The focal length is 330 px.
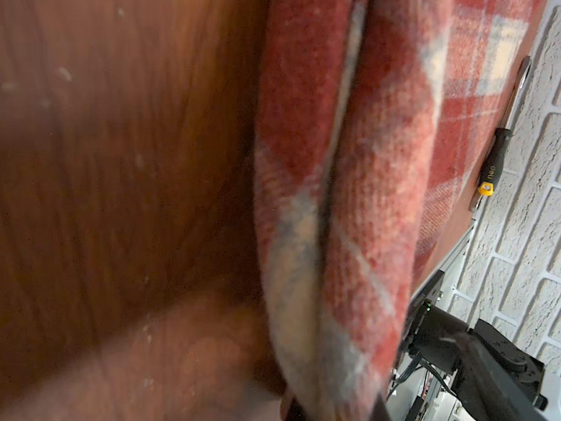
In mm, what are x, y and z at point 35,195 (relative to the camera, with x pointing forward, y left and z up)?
(75, 48, 3)

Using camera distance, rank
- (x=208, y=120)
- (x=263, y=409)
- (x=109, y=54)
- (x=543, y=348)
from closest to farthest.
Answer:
(x=109, y=54), (x=208, y=120), (x=263, y=409), (x=543, y=348)

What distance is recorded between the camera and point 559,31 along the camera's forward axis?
1.421ft

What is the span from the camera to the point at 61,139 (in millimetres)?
74

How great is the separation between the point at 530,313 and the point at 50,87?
75.1cm

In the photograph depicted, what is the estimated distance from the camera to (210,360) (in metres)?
0.135

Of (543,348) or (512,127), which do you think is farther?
(543,348)

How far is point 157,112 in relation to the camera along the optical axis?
0.279 feet

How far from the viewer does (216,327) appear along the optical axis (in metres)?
0.131

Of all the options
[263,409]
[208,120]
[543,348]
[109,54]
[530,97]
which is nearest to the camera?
[109,54]

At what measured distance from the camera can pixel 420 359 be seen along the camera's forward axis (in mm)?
394

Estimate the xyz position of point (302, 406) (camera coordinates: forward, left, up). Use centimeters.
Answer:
(7.8, -0.6, -4.3)

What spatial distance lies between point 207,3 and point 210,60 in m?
0.012

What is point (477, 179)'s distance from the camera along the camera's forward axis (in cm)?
46.0

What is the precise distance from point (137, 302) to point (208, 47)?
0.068 m

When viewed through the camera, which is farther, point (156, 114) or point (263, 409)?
point (263, 409)

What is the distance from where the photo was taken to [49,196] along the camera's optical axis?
0.077 metres

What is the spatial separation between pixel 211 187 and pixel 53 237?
3.9 centimetres

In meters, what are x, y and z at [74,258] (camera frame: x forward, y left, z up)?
(0.085, 0.046, -0.010)

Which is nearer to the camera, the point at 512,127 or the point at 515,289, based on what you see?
the point at 512,127

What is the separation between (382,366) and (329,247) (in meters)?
0.028

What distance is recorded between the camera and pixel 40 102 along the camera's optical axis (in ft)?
0.228
